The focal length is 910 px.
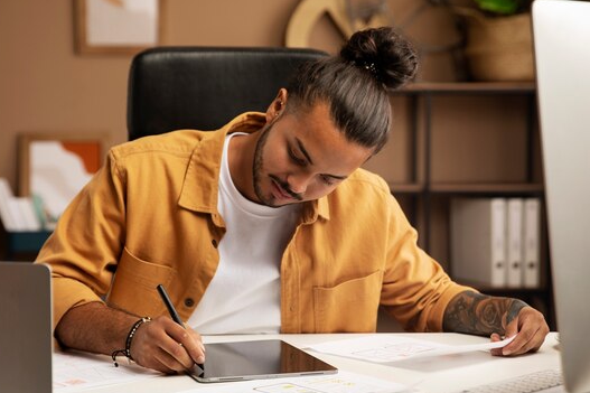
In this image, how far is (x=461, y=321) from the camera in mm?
1563

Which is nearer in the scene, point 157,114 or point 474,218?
point 157,114

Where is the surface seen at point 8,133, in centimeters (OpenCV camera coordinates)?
(-108, -24, 341)

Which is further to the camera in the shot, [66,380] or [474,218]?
[474,218]

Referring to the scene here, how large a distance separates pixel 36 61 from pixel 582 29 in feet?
9.58

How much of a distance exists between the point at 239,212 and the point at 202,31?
194 centimetres

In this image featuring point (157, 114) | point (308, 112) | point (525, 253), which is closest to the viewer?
point (308, 112)

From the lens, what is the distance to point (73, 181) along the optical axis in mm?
3388

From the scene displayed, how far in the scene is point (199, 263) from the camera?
1.61 m

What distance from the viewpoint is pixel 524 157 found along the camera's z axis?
3.62 metres

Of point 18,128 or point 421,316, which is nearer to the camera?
point 421,316

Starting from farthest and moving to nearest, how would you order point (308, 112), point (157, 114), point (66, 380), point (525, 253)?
1. point (525, 253)
2. point (157, 114)
3. point (308, 112)
4. point (66, 380)

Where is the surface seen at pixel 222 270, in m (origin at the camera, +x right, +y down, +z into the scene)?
(-0.13, 0.13, 1.63)

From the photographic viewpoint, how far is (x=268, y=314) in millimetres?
1631

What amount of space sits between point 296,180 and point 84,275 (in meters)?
0.40

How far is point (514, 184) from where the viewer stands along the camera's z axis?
11.3 ft

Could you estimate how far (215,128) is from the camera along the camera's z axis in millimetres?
1839

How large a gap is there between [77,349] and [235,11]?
235 cm

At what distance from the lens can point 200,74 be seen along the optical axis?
5.97 feet

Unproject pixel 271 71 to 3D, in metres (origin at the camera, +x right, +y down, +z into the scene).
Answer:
(-0.05, -0.25, 1.85)

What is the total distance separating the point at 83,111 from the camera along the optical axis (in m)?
3.44

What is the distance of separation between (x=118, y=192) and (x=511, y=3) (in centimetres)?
220

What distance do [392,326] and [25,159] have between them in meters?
1.52
